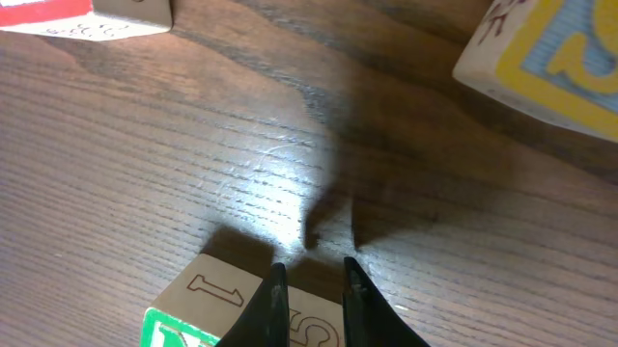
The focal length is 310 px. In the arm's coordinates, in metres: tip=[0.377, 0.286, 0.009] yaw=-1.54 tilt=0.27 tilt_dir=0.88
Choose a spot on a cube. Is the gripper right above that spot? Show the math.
Cube: pixel (87, 19)
Where the gripper would land: (315, 259)
Offset right in the picture ≈ -0.050 m
Offset up in the picture ≈ 0.074 m
Picture right, in the arm's axes = (cos(yaw), sin(yaw)) = (cos(-1.54), sin(-1.54)) = (0.031, -1.000)
Picture up, in the arm's axes = (-sin(yaw), cos(yaw)) = (1.000, 0.031)
Move = offset right * picture right + offset up * picture up = -0.050 * (0.031, -1.000) + 0.074 * (1.000, 0.031) = (0.072, 0.052) m
Goal = tip + move = (0.377, 0.286) + (0.072, 0.052) = (0.449, 0.338) m
Distance to move = sqrt(0.072^2 + 0.052^2) = 0.089 m
Lined up (within 0.02 m)? 0.089 >= 0.02, so no
